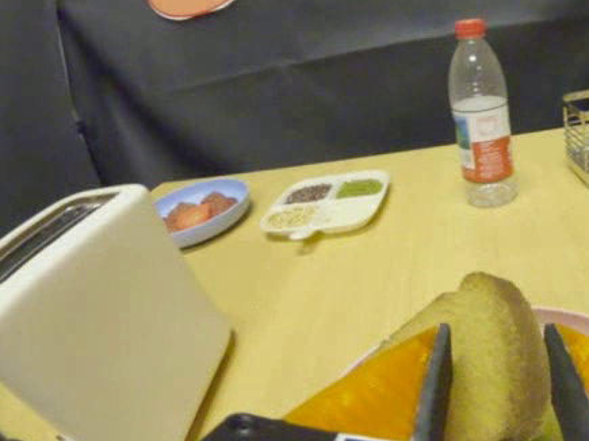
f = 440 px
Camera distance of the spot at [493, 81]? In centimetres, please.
Roughly 39.2 cm.
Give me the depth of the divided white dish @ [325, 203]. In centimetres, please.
Roughly 58.2 cm.
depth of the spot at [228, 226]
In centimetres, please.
Roughly 62.5 cm.
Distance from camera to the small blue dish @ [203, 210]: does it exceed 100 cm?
No.
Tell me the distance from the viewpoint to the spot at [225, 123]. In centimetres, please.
Roughly 91.1 cm.
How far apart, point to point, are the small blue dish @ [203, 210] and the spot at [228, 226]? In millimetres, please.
Roughly 55 mm.
